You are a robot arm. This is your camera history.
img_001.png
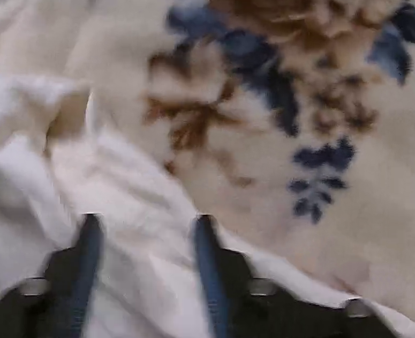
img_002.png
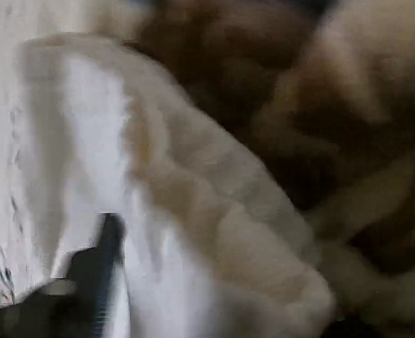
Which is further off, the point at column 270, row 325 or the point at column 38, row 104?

The point at column 38, row 104.

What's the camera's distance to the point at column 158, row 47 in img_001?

17.5 cm.

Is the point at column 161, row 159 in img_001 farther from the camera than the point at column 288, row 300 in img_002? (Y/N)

Y.

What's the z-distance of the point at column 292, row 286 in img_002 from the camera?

7.3 cm.

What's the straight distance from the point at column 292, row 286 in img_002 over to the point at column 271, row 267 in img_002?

0.7 cm.

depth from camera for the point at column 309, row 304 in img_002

6.8 cm.

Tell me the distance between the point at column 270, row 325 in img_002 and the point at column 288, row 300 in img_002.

0.7 cm.

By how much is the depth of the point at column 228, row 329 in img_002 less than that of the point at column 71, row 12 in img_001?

11.8 cm.

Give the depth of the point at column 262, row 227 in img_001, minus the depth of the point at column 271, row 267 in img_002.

9.8 cm.

